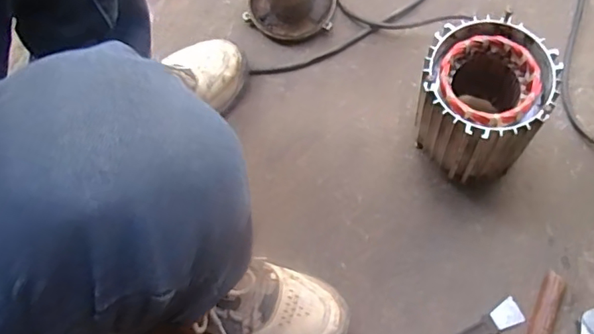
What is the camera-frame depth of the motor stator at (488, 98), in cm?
64.9
